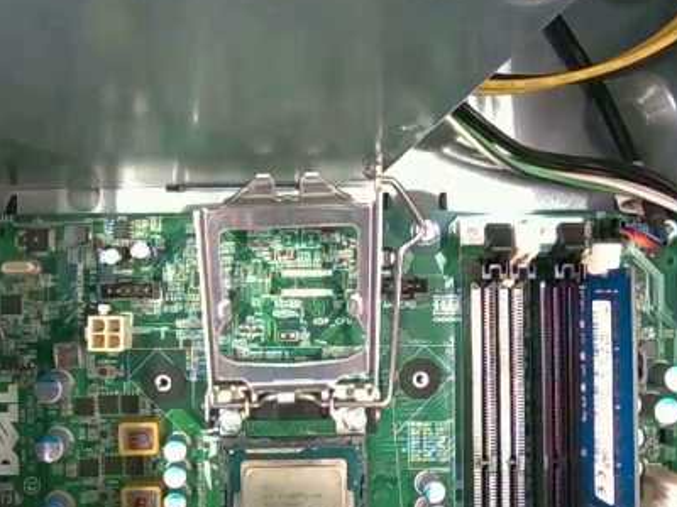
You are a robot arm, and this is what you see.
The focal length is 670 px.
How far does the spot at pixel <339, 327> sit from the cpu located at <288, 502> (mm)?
53 millimeters.
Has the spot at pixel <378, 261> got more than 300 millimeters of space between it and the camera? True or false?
False.
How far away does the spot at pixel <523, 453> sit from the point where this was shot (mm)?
198 millimeters.
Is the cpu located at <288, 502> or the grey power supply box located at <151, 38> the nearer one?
The grey power supply box.
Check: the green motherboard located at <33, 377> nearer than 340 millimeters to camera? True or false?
True.
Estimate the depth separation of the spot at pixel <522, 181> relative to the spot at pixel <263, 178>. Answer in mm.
46 millimeters.
